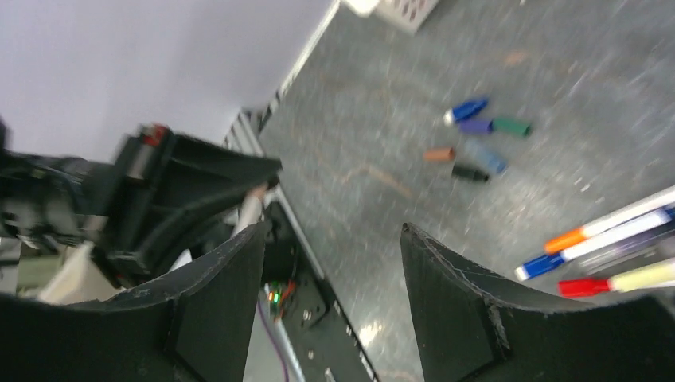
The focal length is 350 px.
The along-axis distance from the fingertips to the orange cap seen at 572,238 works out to 6.0 centimetres.
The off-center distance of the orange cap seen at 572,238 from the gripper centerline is 18.8 centimetres to the right.
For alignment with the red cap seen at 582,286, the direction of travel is right.
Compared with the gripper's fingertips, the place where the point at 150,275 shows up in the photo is lower.
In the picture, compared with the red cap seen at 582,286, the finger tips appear higher.
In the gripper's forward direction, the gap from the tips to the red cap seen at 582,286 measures 2.7 centimetres.
